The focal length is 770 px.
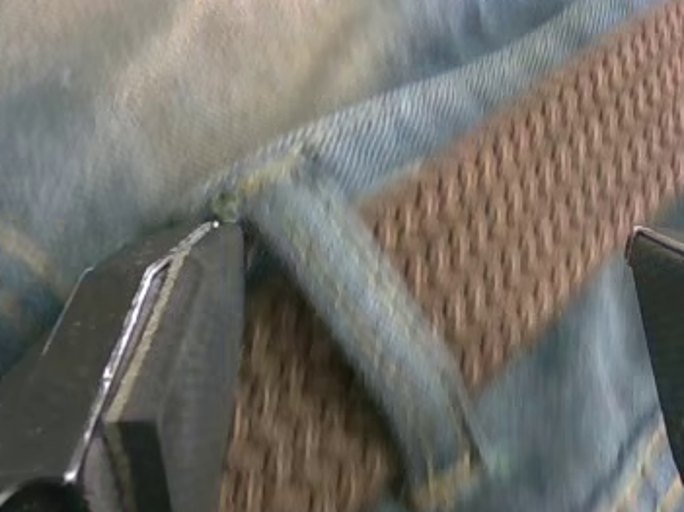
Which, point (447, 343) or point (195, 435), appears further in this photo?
point (447, 343)

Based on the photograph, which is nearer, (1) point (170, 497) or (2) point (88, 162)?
(1) point (170, 497)

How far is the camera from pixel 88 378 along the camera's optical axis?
63mm

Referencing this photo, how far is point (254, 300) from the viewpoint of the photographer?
10.1 centimetres

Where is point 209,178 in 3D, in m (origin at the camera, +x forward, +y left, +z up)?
(0.107, 0.018, 0.011)

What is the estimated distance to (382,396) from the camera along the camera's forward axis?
0.318 ft

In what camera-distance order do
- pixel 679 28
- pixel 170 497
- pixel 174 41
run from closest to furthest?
1. pixel 170 497
2. pixel 174 41
3. pixel 679 28

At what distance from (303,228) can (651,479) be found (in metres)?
0.067

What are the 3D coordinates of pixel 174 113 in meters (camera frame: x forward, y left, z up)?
(0.111, 0.024, 0.021)

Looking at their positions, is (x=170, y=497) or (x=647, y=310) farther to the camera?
(x=647, y=310)

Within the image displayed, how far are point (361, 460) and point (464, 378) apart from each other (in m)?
0.020

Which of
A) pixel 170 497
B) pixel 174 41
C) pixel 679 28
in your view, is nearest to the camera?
pixel 170 497

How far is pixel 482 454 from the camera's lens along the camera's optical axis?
0.105 metres

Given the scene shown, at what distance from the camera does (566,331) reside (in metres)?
0.123

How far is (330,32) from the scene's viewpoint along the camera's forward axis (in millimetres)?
131

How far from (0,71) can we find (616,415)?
0.336 ft

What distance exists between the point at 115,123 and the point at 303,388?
1.74 inches

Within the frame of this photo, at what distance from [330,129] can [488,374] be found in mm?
44

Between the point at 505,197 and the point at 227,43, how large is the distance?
0.169 ft

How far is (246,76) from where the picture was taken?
0.391ft

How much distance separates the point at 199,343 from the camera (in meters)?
0.072

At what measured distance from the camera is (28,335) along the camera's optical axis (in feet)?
0.288

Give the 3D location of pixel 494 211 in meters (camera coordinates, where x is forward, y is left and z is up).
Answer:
(0.124, -0.025, 0.007)
